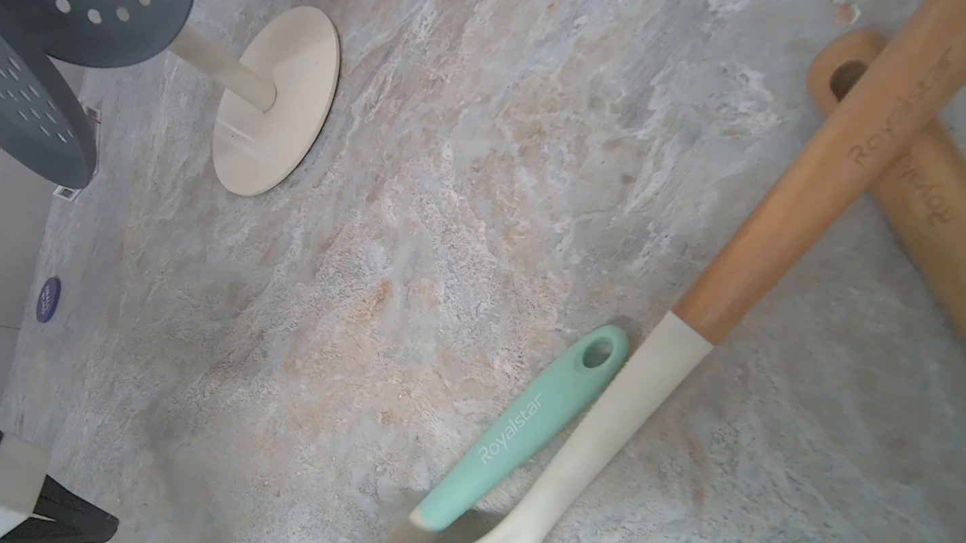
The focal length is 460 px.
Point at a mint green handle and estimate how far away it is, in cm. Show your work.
Pixel: (569, 384)
Opposite edges: (417, 523), (625, 334)
Size in pixels = sqrt((625 - 417)^2 + (523 - 334)^2) = 281 px
Physical size: about 12.1 cm
Depth = focal length * physical size / size in pixels = 460 * 12.1 / 281 = 19.8 cm
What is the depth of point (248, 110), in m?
0.363
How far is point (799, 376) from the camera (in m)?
0.152
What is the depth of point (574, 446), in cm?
17.0
